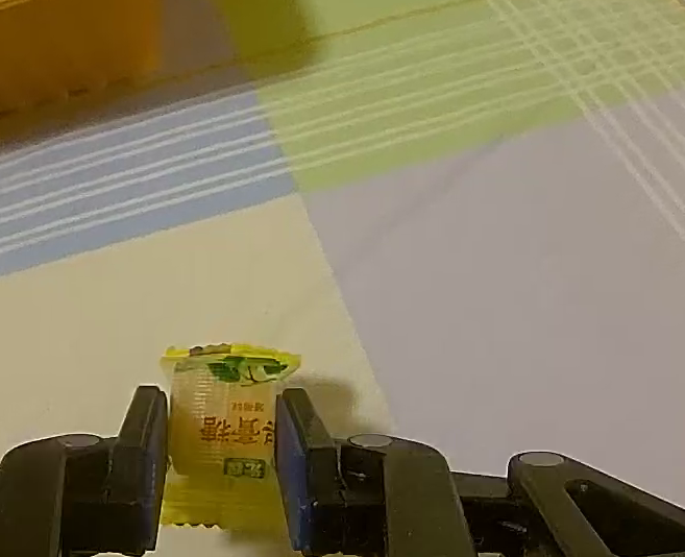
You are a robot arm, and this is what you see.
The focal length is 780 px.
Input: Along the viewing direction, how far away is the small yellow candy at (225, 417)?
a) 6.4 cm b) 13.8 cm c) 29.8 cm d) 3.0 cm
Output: b
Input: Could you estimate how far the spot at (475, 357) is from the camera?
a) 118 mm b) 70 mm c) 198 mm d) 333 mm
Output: c
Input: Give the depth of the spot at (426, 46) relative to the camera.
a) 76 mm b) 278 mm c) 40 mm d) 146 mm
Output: b
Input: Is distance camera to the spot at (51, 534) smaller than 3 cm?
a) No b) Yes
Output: a
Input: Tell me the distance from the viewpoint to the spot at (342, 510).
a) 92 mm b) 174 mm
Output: a
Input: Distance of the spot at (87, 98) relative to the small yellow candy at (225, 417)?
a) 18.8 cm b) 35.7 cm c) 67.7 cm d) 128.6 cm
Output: a
